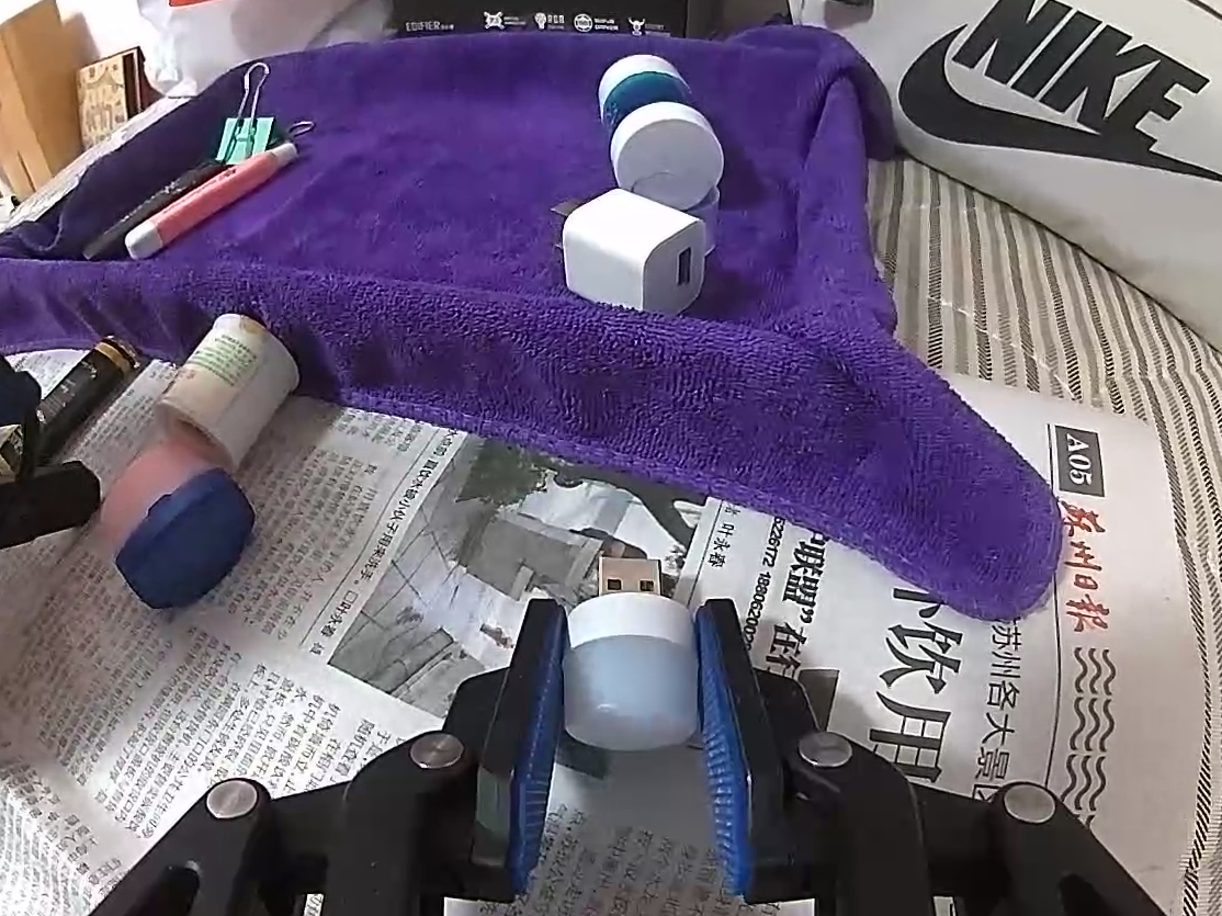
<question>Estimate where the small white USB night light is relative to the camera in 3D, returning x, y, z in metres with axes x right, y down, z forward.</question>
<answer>(0.000, 0.035, 0.103)</answer>
